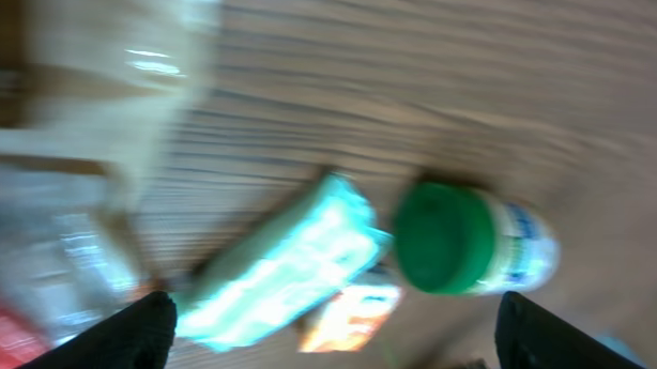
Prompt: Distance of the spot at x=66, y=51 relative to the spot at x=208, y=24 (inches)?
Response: 1.9 in

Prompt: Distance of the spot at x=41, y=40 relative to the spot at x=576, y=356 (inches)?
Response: 6.4 in

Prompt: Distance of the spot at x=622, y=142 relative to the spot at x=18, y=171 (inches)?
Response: 15.7 in

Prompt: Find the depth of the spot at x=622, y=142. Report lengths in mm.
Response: 293 mm

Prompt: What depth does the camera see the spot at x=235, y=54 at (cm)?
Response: 14.2 cm

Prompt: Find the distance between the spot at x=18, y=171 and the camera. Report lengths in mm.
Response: 119 mm

